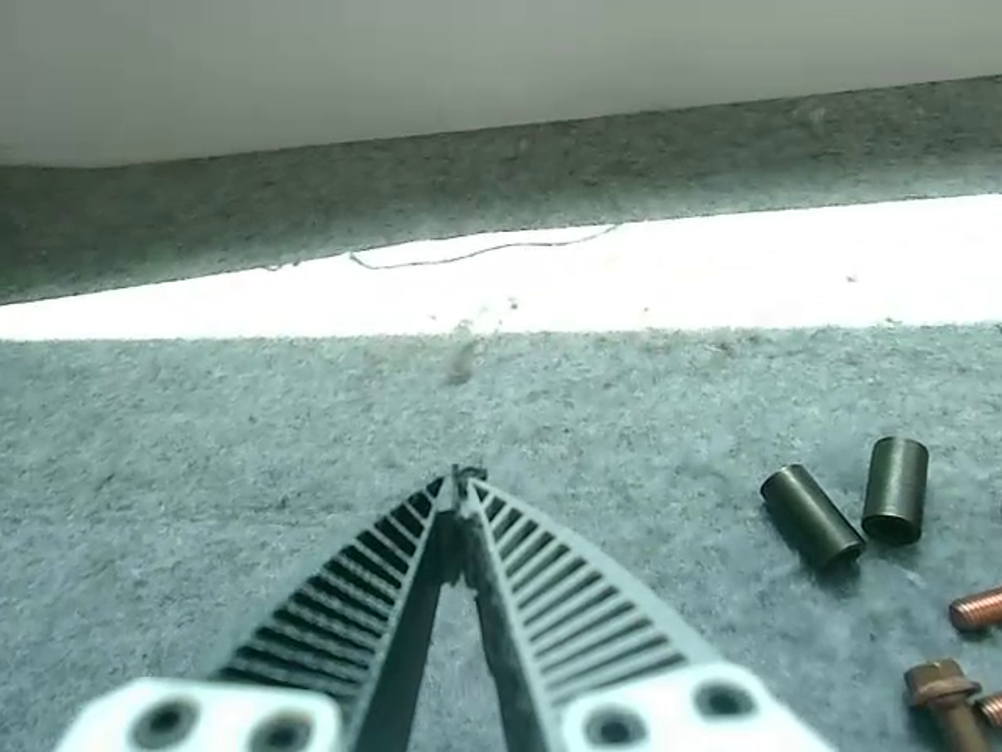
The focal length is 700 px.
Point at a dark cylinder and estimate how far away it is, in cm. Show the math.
Pixel: (808, 520)
Endpoints: (787, 538), (832, 501)
Size in the image = √((832 − 787)² + (538 − 501)²) = 58 px
Real size ≈ 1.9 cm
Distance from the camera = focal length × real size / size in the image = 700 × 1.9 / 58 = 22.9 cm
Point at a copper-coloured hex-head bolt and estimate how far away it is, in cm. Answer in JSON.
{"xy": [937, 685], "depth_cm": 19.6}
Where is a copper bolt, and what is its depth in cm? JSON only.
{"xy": [976, 611], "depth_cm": 21.6}
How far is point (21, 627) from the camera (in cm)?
27.0
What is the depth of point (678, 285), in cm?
34.3
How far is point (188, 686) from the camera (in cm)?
7.6
